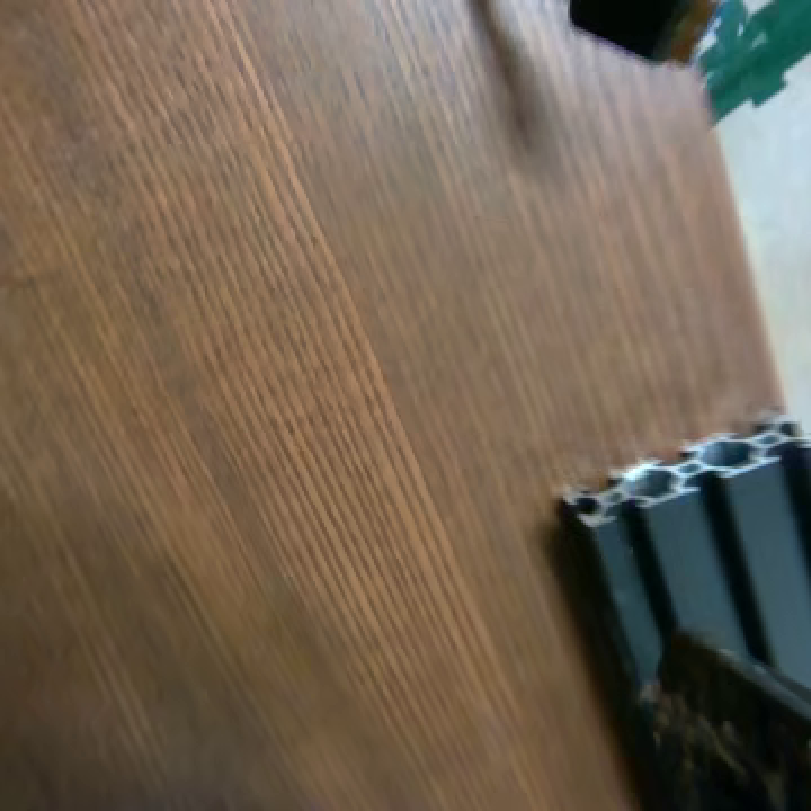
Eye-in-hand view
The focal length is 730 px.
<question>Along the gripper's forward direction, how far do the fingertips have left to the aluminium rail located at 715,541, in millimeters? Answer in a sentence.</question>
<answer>Ignoring sideways offset, the aluminium rail located at 715,541 is ahead of the fingertips along the gripper's axis by 75mm.</answer>
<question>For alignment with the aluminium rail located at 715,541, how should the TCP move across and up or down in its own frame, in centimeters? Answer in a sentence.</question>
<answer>The alignment correction needed for the aluminium rail located at 715,541 in gripper coordinates is 9.9cm right and 3.2cm down.</answer>
